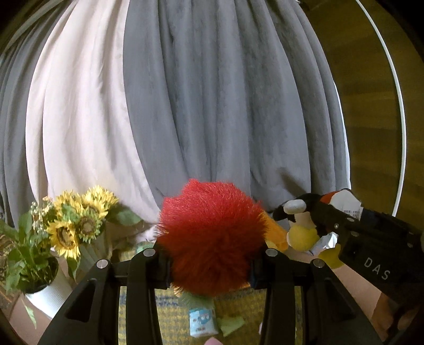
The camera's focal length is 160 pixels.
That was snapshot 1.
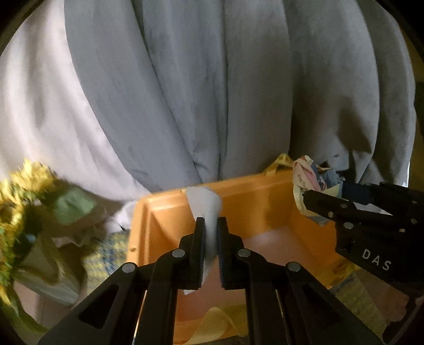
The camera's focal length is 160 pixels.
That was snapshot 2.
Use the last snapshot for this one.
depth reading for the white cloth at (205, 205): 13.8 centimetres
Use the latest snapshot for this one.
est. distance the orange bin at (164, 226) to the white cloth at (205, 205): 13.0 centimetres
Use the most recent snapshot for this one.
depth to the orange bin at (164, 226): 23.9 centimetres
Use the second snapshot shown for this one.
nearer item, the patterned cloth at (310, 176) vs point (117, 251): The patterned cloth at (310, 176)
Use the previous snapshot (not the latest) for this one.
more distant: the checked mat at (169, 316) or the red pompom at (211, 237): The checked mat
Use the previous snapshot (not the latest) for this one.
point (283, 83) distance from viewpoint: 36.1 centimetres
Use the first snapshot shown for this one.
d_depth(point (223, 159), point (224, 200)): 35.4 centimetres
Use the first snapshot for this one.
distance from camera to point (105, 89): 35.8 centimetres
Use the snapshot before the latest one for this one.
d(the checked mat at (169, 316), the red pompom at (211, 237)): 34.0 centimetres
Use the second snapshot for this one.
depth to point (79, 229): 29.8 centimetres
